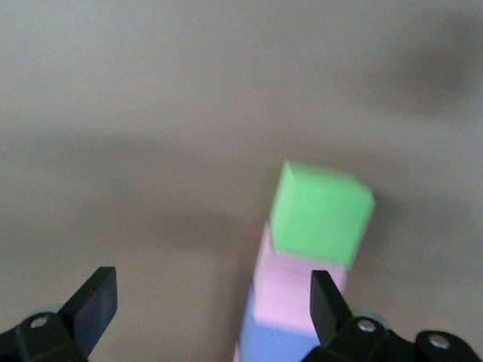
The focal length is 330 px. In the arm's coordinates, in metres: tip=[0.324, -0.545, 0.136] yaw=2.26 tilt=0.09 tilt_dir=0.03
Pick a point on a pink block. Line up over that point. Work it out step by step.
Pink block: pixel (281, 277)
Where the gripper would land: (232, 204)
Gap right in the image ~ 0.041 m
Gap up in the image ~ -0.043 m
Image right, in the arm's axes = (cos(yaw), sin(yaw)) = (cos(2.26), sin(2.26)) = (-0.636, 0.772)
Image up, in the arm's axes = (-sin(yaw), cos(yaw)) = (-0.772, -0.636)
Move = gap right * image right + gap up * image up = 0.041 * (-0.636, 0.772) + (-0.043) * (-0.772, -0.636) = (0.007, 0.059) m
Target = tip + move = (0.324, -0.545) + (0.007, 0.059) = (0.331, -0.486) m
Distance to move = sqrt(0.007**2 + 0.059**2) = 0.059 m
Lined up before the move (within 0.02 m)? 0.059 >= 0.02, so no
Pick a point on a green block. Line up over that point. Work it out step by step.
Green block: pixel (323, 208)
Where the gripper would land: (232, 204)
Gap right in the image ~ 0.070 m
Gap up in the image ~ 0.015 m
Image right, in the arm's axes = (cos(yaw), sin(yaw)) = (cos(2.26), sin(2.26)) = (-0.636, 0.772)
Image up, in the arm's axes = (-sin(yaw), cos(yaw)) = (-0.772, -0.636)
Move = gap right * image right + gap up * image up = 0.070 * (-0.636, 0.772) + 0.015 * (-0.772, -0.636) = (-0.056, 0.045) m
Target = tip + move = (0.324, -0.545) + (-0.056, 0.045) = (0.268, -0.500) m
Distance to move = sqrt((-0.056)**2 + 0.045**2) = 0.072 m
Lined up before the move (within 0.02 m)? 0.072 >= 0.02, so no
